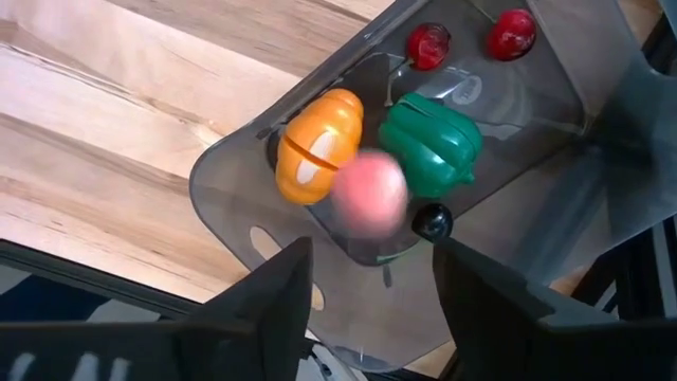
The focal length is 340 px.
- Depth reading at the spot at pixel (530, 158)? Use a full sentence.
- Seen from the camera, the spot at pixel (530, 158) lies at a depth of 0.217 m.
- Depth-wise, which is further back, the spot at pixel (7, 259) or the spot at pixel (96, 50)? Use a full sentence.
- Of the two, the spot at pixel (7, 259) and the spot at pixel (96, 50), the farther is the spot at pixel (7, 259).
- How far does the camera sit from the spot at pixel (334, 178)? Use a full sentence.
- From where the picture was taken, the spot at pixel (334, 178) is about 0.187 m away.
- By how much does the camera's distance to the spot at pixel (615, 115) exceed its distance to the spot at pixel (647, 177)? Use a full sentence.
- Along the viewing axis, the spot at pixel (615, 115) lies beyond the spot at pixel (647, 177) by 0.041 m.
